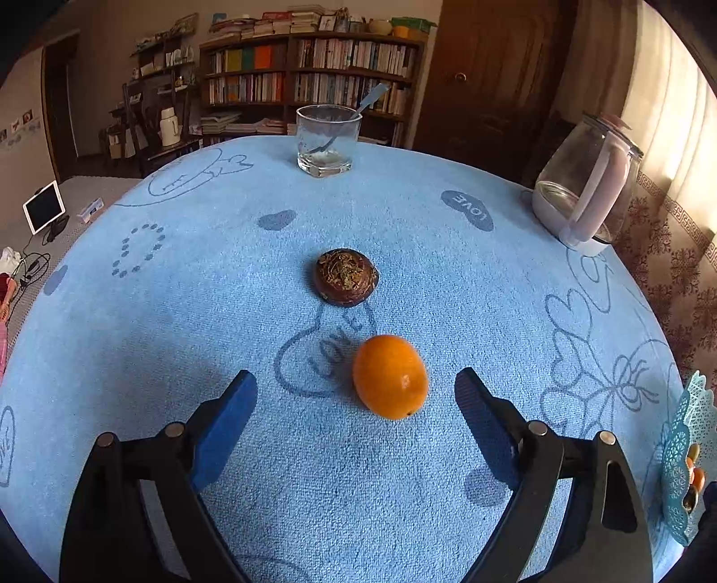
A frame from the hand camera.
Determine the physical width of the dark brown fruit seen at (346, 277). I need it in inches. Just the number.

1.7

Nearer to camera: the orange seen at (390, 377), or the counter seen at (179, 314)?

orange

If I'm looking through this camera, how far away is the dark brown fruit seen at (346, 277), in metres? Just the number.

0.169

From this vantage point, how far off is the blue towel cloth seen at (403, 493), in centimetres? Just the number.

10.9

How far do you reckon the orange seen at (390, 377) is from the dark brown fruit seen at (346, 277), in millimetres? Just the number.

71

